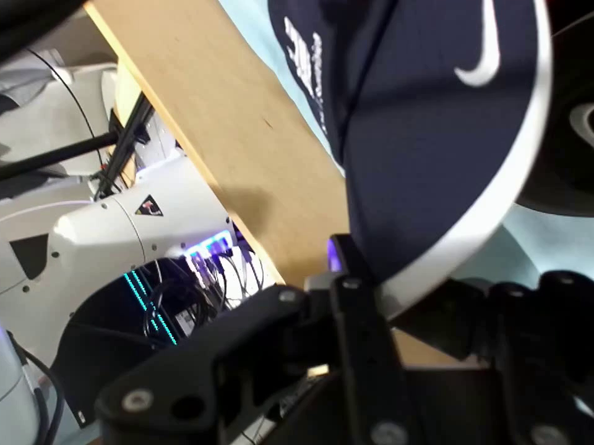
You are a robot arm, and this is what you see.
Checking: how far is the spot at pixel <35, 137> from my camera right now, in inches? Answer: 84.2 inches
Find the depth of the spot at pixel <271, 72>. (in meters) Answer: 0.549 meters
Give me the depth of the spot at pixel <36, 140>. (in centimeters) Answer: 214.1 centimeters
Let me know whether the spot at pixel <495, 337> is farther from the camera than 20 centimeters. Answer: nope
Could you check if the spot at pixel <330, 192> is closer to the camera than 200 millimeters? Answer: nope
